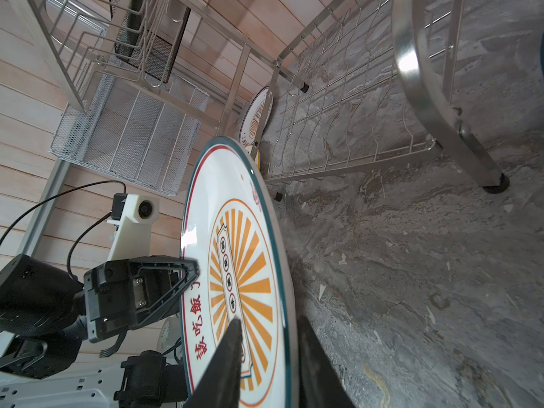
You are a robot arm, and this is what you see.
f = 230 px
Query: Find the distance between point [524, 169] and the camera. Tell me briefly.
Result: Roughly 17.7 centimeters.
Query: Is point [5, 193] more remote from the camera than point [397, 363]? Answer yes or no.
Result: Yes.
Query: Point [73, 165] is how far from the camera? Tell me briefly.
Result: Close to 64.6 centimeters.
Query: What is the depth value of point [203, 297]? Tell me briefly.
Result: It's roughly 20.7 centimeters from the lens.
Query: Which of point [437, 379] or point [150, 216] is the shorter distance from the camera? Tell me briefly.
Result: Point [437, 379], it seems.
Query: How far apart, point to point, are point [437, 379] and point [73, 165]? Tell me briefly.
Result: It comes to 87.4 centimeters.
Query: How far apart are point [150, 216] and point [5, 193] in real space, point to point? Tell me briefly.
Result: Approximately 62.4 centimeters.
